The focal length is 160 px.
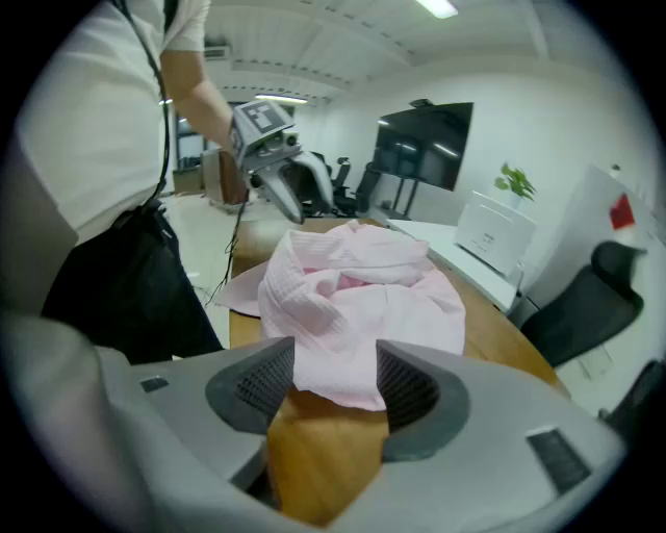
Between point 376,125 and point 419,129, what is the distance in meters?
1.394

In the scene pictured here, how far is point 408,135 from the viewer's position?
1.174m

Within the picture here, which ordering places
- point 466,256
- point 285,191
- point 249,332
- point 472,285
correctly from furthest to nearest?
point 466,256 > point 472,285 > point 249,332 > point 285,191

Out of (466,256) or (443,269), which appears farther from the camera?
(466,256)

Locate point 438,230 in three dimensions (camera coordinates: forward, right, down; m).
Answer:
(0.812, 0.602, -0.202)

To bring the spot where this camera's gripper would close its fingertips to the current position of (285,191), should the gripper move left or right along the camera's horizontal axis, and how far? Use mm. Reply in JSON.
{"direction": "left", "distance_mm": 63}

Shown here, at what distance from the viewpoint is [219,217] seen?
7.492 ft

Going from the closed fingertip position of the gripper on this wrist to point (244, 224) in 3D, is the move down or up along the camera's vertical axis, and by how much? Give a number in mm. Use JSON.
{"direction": "up", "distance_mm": 223}

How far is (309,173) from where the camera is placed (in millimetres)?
232

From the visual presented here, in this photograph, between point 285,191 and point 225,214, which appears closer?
point 285,191

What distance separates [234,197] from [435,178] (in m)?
2.784

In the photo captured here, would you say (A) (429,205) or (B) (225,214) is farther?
(B) (225,214)

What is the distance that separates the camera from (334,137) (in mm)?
3108

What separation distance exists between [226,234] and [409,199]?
229.6 centimetres

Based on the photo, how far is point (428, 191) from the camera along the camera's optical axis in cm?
154.6

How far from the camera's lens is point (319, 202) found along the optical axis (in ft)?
0.780

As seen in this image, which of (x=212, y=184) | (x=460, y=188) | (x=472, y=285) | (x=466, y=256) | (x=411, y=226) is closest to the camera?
(x=472, y=285)

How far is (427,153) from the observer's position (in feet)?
3.505

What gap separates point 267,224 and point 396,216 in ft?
4.356

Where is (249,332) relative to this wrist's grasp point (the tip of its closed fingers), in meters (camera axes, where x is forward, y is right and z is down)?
(0.134, -0.142, 0.064)

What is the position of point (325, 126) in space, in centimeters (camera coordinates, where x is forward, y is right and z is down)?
(327.9, -26.6, -358.7)

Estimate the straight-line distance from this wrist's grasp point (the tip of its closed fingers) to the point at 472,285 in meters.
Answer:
0.563

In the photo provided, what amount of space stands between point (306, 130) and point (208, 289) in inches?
170.66

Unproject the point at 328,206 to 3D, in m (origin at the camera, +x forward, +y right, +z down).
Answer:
(0.234, -0.011, -0.091)

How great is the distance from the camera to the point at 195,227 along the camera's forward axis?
1954 millimetres

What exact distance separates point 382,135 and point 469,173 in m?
1.022

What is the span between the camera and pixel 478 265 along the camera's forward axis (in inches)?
20.61
